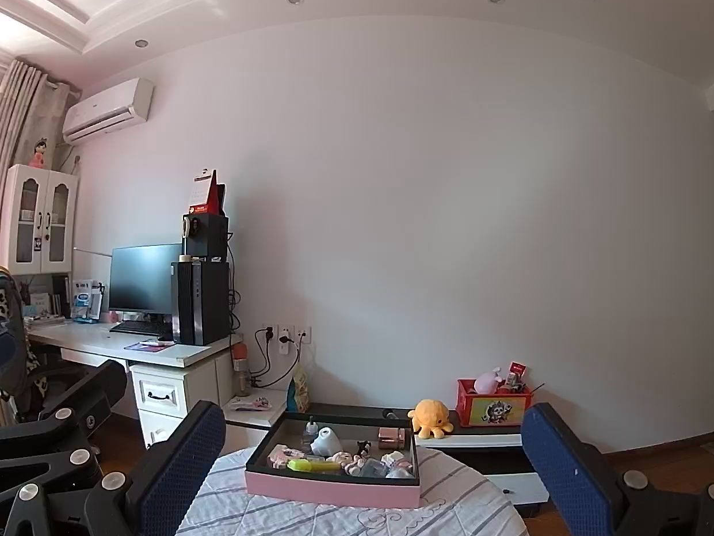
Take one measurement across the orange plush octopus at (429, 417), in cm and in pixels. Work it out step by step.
True size ~ 18.0 cm
Opposite edges: (422, 399), (439, 439)
Size in pixels = sqrt((439 - 422)**2 + (439 - 399)**2) = 43 px
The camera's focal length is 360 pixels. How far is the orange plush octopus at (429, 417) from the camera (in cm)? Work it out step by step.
Distance = focal length * true size / size in pixels = 360 * 18.0 / 43 = 150.7 cm
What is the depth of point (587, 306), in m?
1.58
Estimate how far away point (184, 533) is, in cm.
36.7
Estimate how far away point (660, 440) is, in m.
1.58
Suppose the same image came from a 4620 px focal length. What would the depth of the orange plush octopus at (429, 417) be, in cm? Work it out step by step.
Distance = focal length * true size / size in pixels = 4620 * 18.0 / 43 = 1934.0 cm
